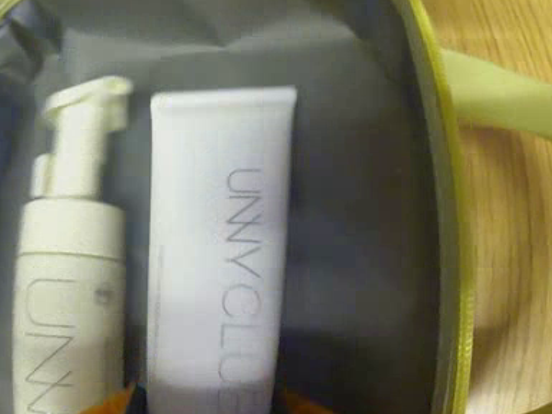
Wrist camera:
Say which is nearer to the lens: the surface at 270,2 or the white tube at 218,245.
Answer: the white tube at 218,245
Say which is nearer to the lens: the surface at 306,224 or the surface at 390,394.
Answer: the surface at 390,394
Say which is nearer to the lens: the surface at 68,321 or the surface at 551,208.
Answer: the surface at 68,321
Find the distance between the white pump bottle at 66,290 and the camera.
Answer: 14.8 cm
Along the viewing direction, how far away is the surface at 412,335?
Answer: 15.2 cm
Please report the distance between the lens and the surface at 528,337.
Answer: 15.3 cm
